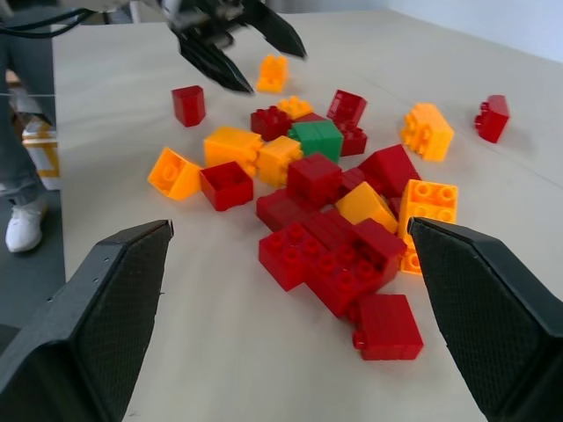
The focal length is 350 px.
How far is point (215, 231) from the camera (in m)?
0.250
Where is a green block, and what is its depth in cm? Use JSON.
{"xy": [321, 136], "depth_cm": 29.8}
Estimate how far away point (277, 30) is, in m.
0.317
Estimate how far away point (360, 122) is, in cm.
38.7
